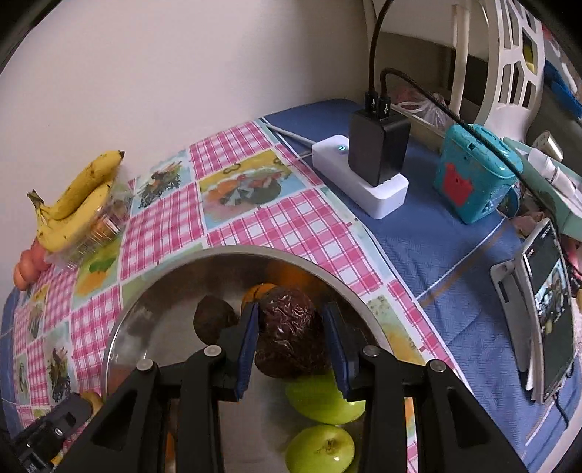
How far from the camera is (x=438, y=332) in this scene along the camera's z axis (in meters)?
0.139

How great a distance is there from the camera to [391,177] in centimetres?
20.4

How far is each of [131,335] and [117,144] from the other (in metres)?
0.342

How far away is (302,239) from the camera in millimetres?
200

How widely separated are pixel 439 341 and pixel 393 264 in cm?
7.7

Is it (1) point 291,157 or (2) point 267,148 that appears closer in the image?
(1) point 291,157

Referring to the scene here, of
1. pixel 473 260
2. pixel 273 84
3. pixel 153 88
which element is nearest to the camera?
pixel 473 260

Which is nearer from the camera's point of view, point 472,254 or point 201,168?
point 472,254

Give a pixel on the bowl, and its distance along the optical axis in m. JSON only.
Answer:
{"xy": [216, 255], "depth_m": 0.174}

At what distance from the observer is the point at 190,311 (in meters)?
0.178

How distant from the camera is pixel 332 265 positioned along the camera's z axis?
7.28 inches

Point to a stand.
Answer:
(513, 316)

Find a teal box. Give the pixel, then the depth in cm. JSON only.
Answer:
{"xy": [471, 173], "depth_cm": 16.0}

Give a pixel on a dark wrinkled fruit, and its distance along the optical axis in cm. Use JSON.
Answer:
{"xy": [290, 340], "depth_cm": 10.7}

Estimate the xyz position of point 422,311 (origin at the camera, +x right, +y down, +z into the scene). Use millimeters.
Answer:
(105, 59, 153)

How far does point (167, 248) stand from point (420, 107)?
455 millimetres

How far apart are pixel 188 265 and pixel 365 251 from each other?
15.0cm

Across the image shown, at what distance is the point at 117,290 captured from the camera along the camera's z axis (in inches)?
7.83

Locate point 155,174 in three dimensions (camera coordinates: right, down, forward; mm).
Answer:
(-237, -113, 338)

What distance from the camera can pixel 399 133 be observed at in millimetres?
158

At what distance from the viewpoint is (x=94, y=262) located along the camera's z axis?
0.238 m
